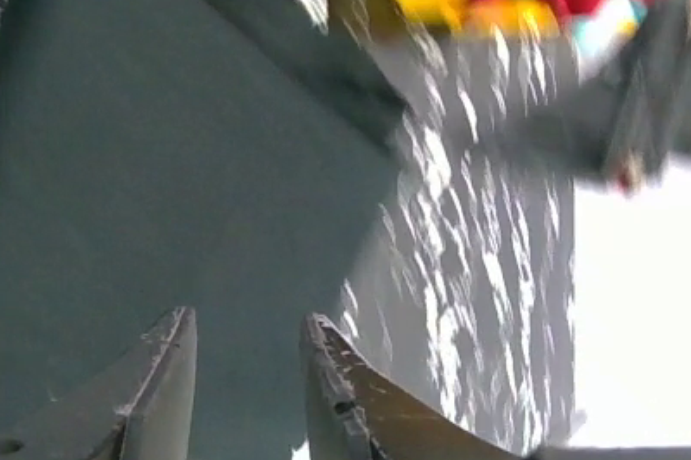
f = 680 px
[request] Would the test x > width / 2 evaluate to true for the black fabric seen at (175, 146)?
[reply] No.
[request] Seen through the front of a slide of this image, which side holds the black fabric seen at (175, 146), left or right?
[reply] Left.
